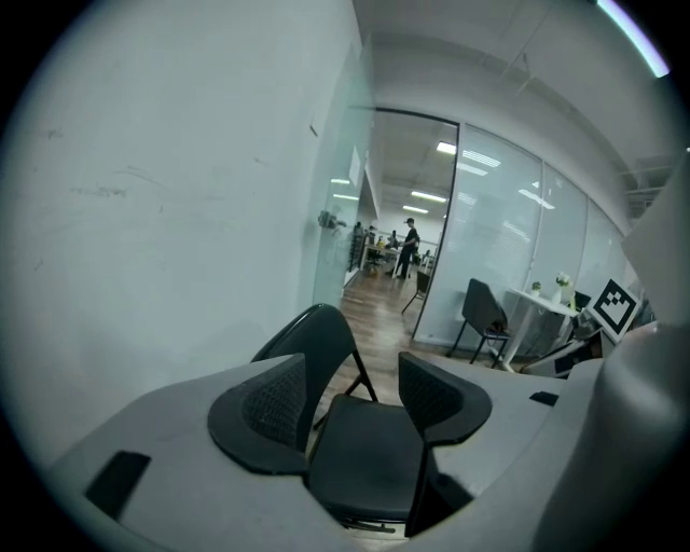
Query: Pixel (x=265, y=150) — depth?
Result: 0.42 m from the camera.
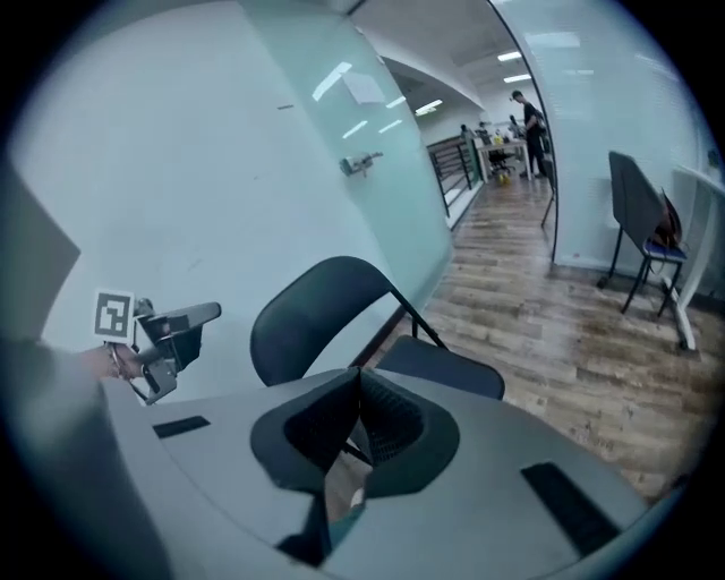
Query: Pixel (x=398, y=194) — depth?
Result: 0.96 m from the camera.
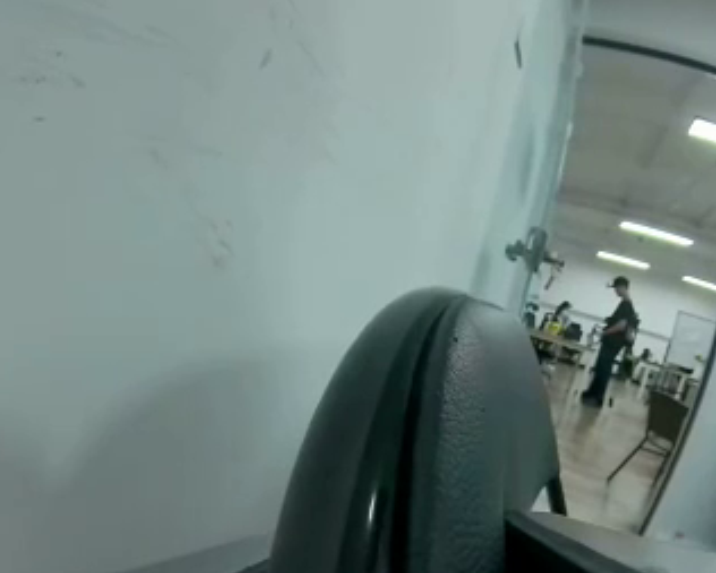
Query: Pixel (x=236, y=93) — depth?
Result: 0.18 m from the camera.
